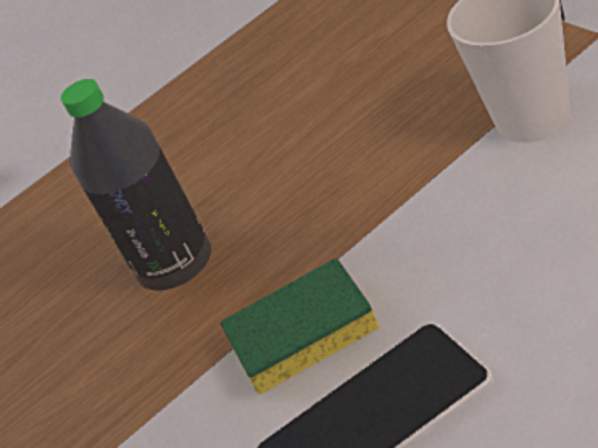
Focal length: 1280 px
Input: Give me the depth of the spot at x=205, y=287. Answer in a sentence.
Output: In camera coordinates, the spot at x=205, y=287 has a depth of 1.032 meters.
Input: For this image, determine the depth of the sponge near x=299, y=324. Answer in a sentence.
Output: The image puts the sponge near x=299, y=324 at a depth of 0.927 meters.
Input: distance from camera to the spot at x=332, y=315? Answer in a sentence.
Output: The depth of the spot at x=332, y=315 is 0.922 meters.
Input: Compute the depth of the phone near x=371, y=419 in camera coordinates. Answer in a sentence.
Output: The scene depth at the phone near x=371, y=419 is 0.864 meters.
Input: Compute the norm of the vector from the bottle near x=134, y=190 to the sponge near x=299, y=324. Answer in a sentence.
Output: The distance of the bottle near x=134, y=190 from the sponge near x=299, y=324 is about 0.168 meters.
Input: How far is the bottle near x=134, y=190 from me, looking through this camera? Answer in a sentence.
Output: In this image, the depth of the bottle near x=134, y=190 is roughly 0.980 meters.
